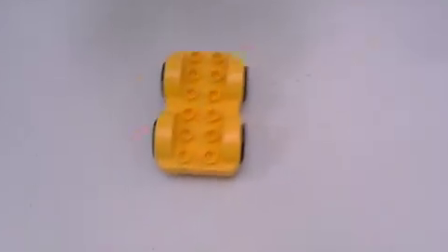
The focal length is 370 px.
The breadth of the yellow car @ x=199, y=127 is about fifty-two millimetres.
